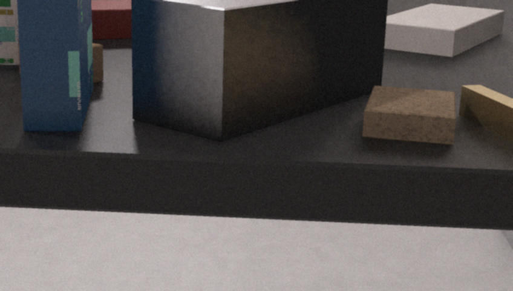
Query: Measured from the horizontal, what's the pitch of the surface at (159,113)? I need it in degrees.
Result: 90°
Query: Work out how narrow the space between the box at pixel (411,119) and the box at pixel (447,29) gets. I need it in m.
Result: 0.193 m
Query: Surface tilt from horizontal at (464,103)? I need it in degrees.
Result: 90°
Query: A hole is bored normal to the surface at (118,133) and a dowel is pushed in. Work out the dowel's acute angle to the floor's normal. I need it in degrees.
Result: 0°
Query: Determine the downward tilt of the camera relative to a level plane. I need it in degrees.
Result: 17°
